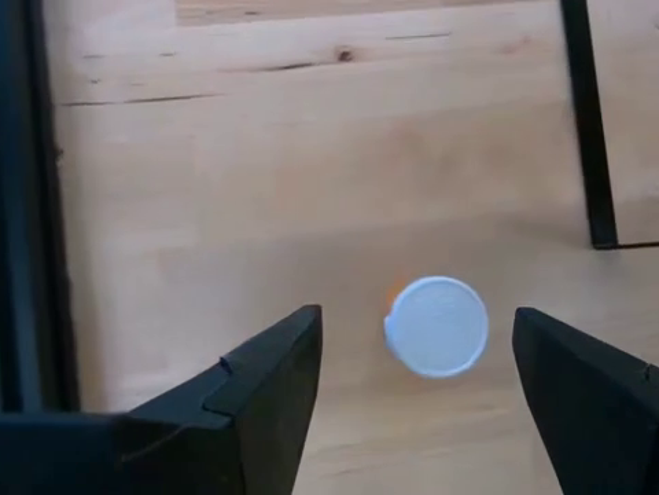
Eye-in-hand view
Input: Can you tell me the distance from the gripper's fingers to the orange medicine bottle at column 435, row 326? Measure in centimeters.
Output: 0.7 cm
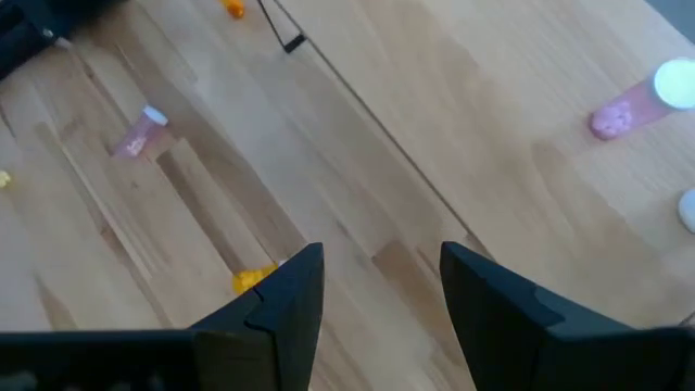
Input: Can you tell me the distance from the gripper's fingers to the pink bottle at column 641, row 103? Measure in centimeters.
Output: 17.5 cm
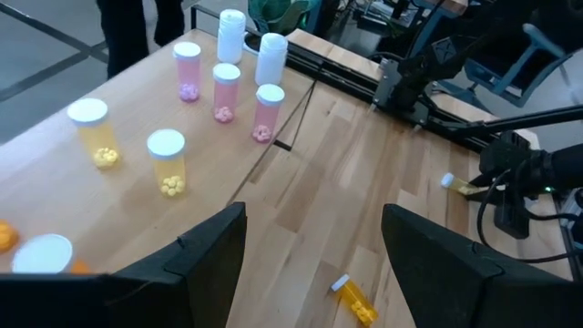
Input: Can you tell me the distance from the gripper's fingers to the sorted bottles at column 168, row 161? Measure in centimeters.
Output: 15.5 cm
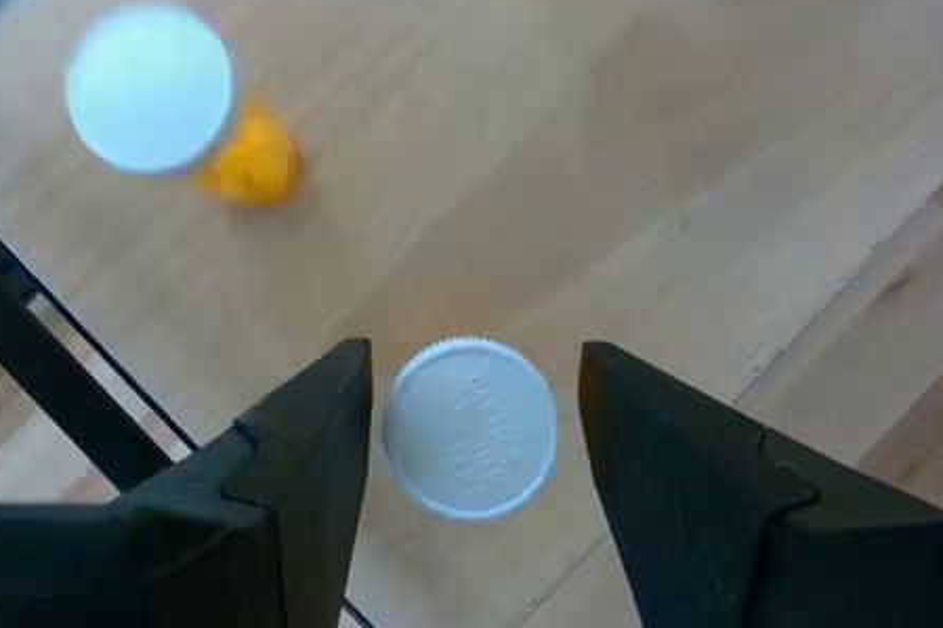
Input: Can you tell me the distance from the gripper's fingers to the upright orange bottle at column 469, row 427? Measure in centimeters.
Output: 1.2 cm
